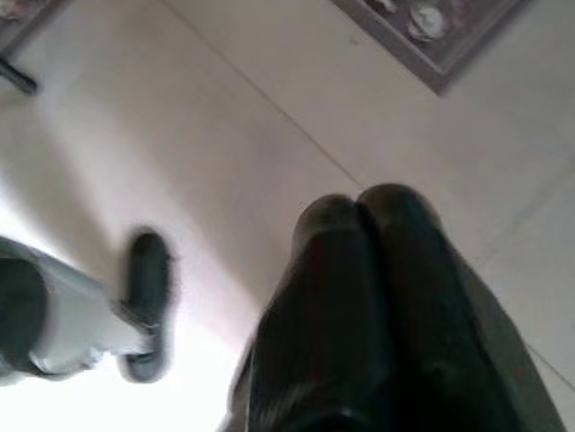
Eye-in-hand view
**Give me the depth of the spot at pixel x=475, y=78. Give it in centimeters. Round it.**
62 cm.

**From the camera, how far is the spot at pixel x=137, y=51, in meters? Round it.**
0.65 m.

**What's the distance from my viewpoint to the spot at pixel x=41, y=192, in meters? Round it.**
0.65 m.

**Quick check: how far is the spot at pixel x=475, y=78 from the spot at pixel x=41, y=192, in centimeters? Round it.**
59 cm.

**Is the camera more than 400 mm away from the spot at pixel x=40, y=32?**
Yes.

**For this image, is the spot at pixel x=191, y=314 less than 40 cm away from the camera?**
No.

